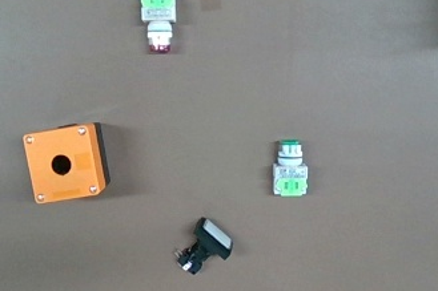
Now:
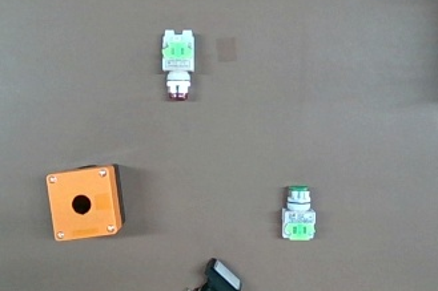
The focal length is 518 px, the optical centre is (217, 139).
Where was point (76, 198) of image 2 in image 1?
[55, 159]
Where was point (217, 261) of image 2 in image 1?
[207, 220]
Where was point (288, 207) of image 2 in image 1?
[279, 163]
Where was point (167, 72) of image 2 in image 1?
[147, 23]
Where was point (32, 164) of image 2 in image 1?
[10, 124]
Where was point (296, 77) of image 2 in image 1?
[284, 25]
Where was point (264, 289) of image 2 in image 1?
[256, 247]
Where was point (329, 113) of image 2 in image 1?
[320, 62]
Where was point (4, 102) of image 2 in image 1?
out of view
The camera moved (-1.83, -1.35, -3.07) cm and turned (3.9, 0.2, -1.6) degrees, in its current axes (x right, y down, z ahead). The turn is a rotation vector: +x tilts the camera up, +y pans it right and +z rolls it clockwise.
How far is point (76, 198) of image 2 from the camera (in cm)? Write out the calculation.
Same point in image 1: (55, 159)
Lens distortion: small
Without the rotation = (55, 159) rotated by (-3.9, -0.2, 1.6) degrees = (51, 190)
Parallax in x = 51 - 76 = -25 px
Pixels from centre = 51 - 217 = -166 px
Depth = (focal length * move right - pixels from centre * move ahead) / parallax = (518 * (-1.83) - (-166) * (-3.07)) / (-25) = (-947.94 - 509.62) / (-25) = -1457.56 / (-25) = 58.3 cm
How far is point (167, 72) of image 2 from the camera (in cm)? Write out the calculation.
Same point in image 1: (147, 23)
Lens distortion: small
Without the rotation = (147, 23) rotated by (-3.9, -0.2, 1.6) degrees = (149, 58)
Parallax in x = 149 - 167 = -18 px
Pixels from centre = 149 - 217 = -68 px
Depth = (focal length * move right - pixels from centre * move ahead) / parallax = (518 * (-1.83) - (-68) * (-3.07)) / (-18) = (-947.94 - 208.76) / (-18) = -1156.7 / (-18) = 64.3 cm
